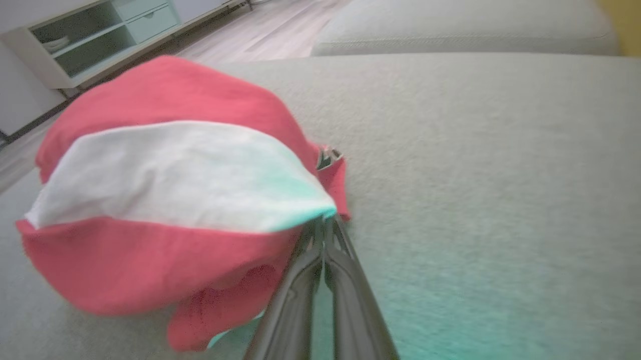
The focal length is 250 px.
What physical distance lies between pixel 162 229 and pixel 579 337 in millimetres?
166

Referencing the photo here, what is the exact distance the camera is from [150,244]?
0.090 m

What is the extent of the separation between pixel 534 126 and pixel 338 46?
1.462 ft

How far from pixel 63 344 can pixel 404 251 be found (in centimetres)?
22.6

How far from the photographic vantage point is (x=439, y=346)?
0.103 m

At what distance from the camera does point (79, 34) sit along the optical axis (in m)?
1.515

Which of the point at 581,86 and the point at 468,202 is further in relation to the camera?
the point at 581,86

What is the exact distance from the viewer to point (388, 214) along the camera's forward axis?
14.4 centimetres

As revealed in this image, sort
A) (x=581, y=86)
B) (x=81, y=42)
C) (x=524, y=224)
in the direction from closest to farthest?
1. (x=524, y=224)
2. (x=581, y=86)
3. (x=81, y=42)

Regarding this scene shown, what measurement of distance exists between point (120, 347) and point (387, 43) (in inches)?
22.02

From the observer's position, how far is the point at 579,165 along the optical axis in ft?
0.450

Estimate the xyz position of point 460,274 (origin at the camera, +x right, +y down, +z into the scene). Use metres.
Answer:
(0.067, 0.036, 0.116)

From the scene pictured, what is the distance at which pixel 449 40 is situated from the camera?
1.374ft

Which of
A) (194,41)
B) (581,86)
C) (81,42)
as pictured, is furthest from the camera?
(194,41)

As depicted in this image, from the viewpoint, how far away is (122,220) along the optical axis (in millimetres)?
94

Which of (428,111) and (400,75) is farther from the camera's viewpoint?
(400,75)

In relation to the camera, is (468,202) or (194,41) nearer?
(468,202)

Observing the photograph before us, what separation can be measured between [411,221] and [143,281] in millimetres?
128

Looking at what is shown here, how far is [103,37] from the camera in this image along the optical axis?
162.8cm

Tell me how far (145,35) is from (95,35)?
1.055ft

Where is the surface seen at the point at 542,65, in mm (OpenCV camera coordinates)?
(209, -127, 222)

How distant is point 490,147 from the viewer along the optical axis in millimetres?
159

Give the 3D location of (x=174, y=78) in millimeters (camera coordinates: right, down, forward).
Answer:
(-61, -51, 101)
